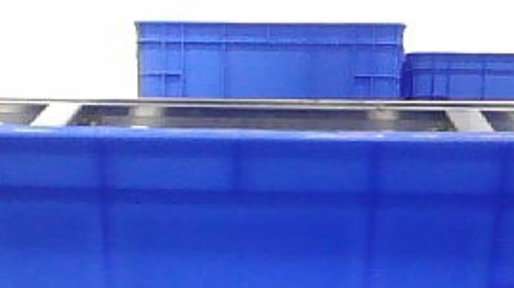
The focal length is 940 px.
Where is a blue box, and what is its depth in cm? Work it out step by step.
Pixel: (188, 58)
Endpoints: (138, 61), (402, 61)
Apparent span = 402 − 138 = 264 px
Physical span ≈ 42.5 cm
Distance from the camera = focal length × physical span / apparent span = 940 × 42.5 / 264 = 151.3 cm
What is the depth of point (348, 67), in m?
1.507
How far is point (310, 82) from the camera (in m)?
1.516
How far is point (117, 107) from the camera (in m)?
1.158
